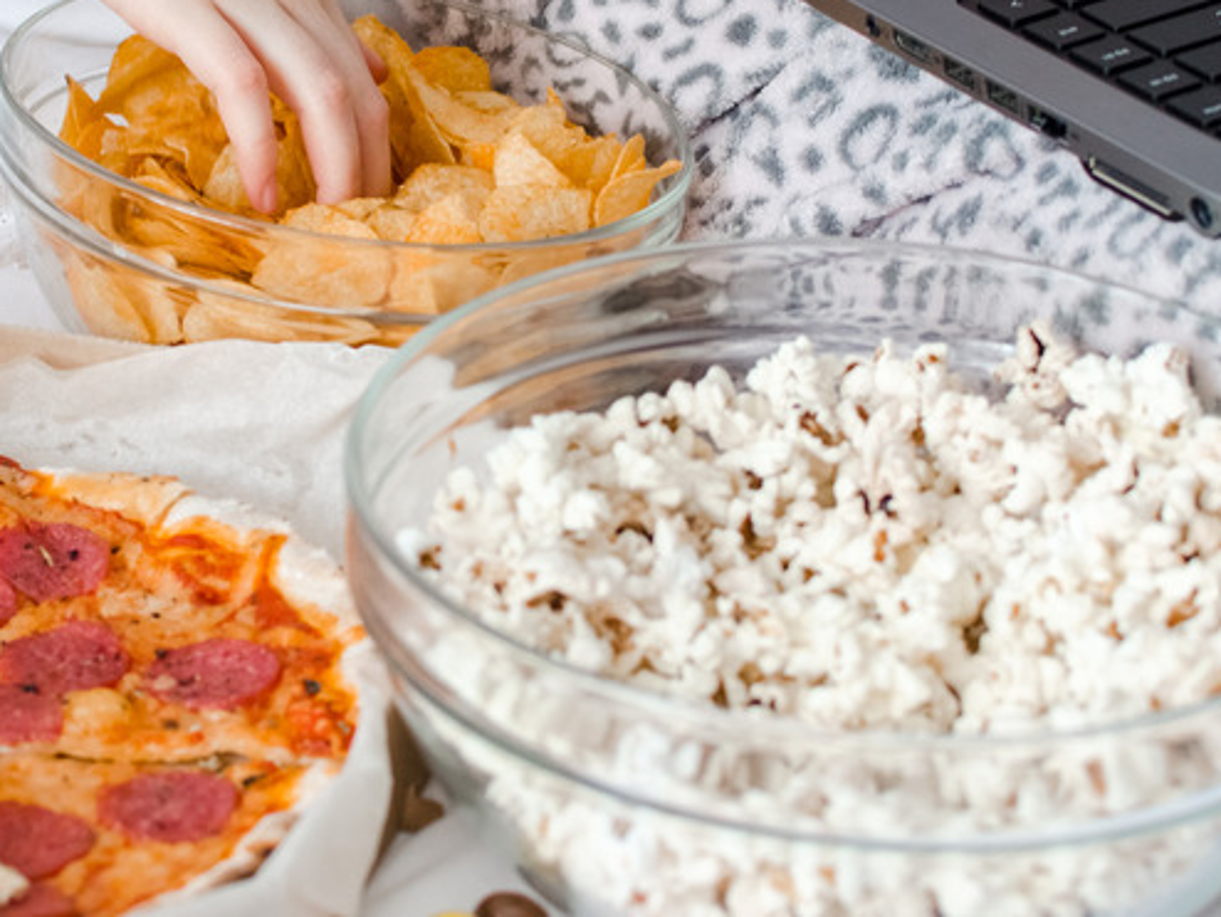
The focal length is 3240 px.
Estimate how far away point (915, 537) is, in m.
0.76
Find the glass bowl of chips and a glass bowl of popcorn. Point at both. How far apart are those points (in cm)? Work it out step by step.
Glass bowl of chips: at (320, 265), depth ~ 92.1 cm
Glass bowl of popcorn: at (871, 604), depth ~ 74.3 cm
Difference across the image ~ 15.2 cm
Depth difference = 92.1 - 74.3 = 17.8 cm
Distance = sqrt(difference across the image**2 + depth difference**2) = sqrt(15.2**2 + 17.8**2) = 23.4 cm
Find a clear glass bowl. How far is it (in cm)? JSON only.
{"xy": [804, 797], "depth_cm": 67.3}
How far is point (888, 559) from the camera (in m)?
0.75
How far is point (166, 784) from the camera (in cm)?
75.0
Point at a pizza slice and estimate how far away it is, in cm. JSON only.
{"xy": [21, 611], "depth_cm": 82.5}
